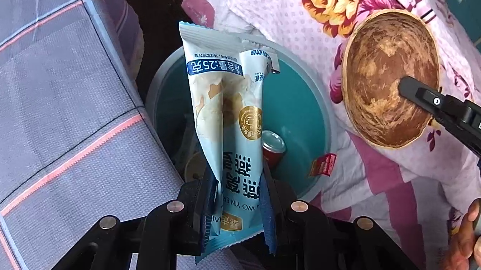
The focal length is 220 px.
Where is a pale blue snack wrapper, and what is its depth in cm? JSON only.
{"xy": [226, 115], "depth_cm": 10.7}
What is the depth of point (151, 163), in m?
0.14
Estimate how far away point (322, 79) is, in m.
0.31
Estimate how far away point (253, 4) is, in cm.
34.3
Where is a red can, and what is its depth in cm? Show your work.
Location: (274, 145)
Endpoints: (273, 132), (274, 168)
Apparent span = sqrt((274 - 273)**2 + (168 - 132)**2) = 36 px
Physical span ~ 6.2 cm
Depth = focal length * physical span / apparent span = 220 * 6.2 / 36 = 37.9 cm
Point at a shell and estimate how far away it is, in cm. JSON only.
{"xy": [391, 79], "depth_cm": 15.3}
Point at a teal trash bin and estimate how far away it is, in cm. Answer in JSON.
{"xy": [298, 108], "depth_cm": 33.1}
